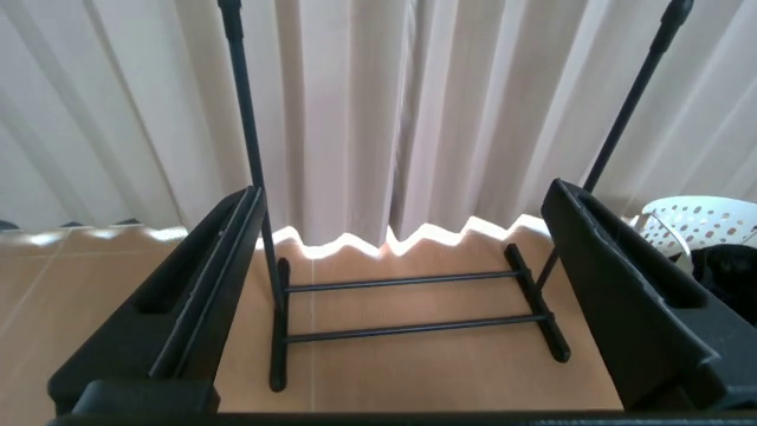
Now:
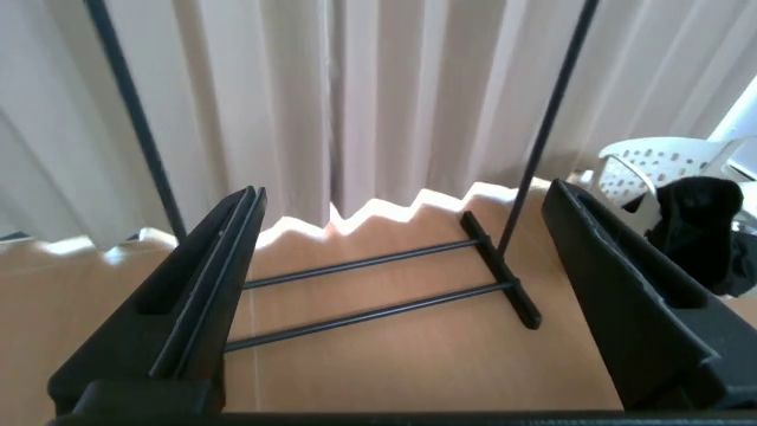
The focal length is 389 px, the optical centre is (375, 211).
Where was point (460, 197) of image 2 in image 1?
[506, 227]
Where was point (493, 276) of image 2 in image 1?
[530, 308]
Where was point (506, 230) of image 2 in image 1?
[547, 265]
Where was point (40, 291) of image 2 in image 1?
[146, 273]
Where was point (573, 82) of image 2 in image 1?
[627, 134]
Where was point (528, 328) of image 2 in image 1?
[557, 361]
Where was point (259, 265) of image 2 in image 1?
[319, 274]
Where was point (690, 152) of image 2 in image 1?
[741, 213]
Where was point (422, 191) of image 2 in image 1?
[471, 218]
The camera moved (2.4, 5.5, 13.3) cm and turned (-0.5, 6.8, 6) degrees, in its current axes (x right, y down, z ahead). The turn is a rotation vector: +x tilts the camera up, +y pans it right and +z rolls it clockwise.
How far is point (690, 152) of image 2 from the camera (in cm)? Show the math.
Same point in image 1: (741, 213)
Lens distortion: small
With the camera's turn undone = (741, 213) rotated by (0.5, -6.8, -6) degrees = (661, 177)
Disparity in x = 661 − 690 = -29 px
Pixels from centre = 661 − 375 = 286 px
Depth = (focal length × move right − pixels from centre × move ahead) / disparity = (389 × 2.4 − 286 × 13.3) / (-29) = (933.6 − 3803.8) / (-29) = -2870.2 / (-29) = 99.0 cm
